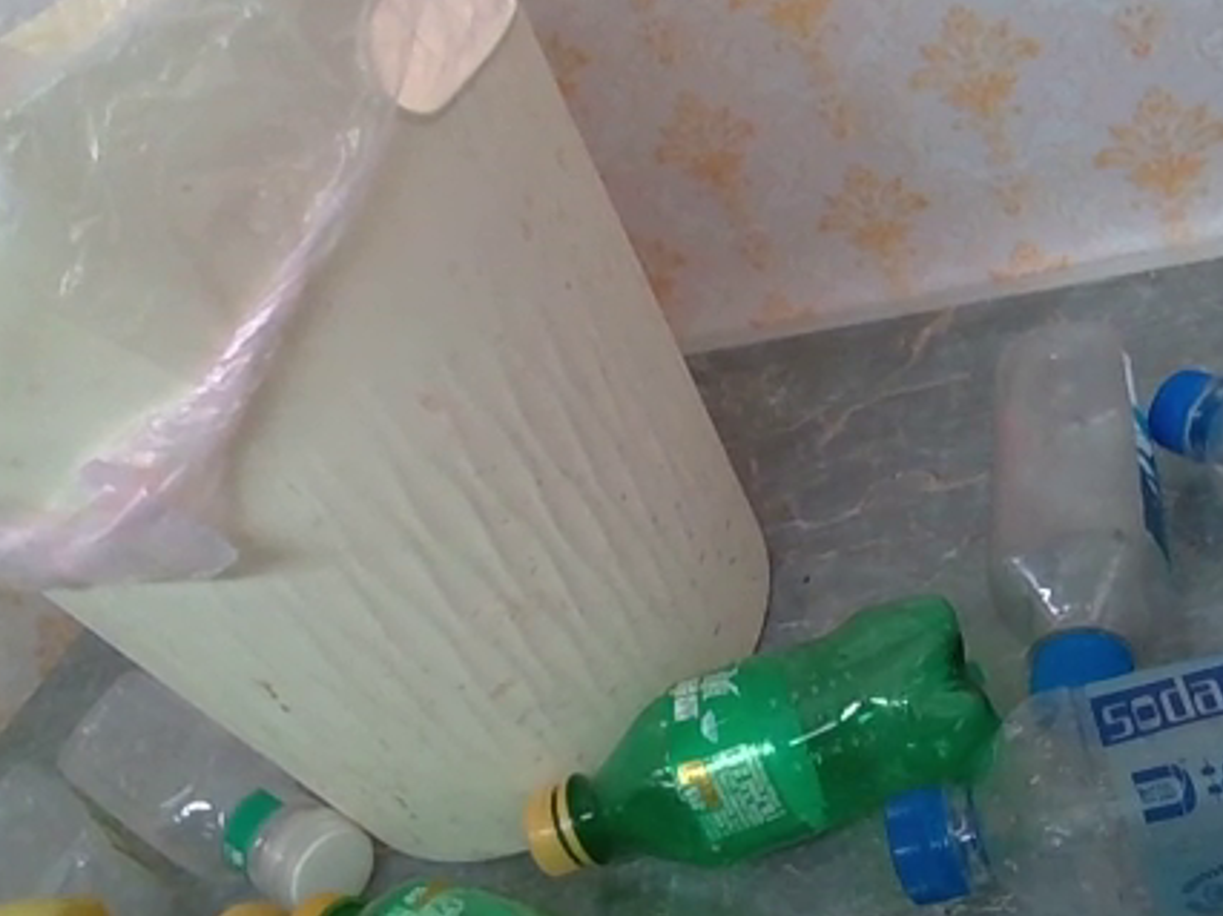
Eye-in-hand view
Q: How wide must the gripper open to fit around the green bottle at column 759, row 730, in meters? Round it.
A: ~0.06m
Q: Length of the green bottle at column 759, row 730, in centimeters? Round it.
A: ~16cm
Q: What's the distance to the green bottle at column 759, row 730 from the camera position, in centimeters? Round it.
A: ~35cm
